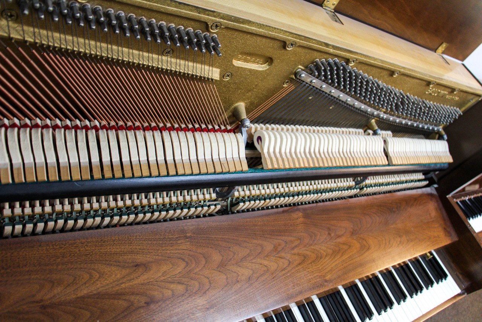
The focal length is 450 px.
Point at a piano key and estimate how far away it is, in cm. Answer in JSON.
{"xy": [408, 292], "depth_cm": 111.9}
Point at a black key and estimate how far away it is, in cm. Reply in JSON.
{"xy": [373, 297], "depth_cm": 104.9}
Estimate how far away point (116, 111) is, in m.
0.75
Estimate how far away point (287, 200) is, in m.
0.99
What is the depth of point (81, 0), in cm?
64.8
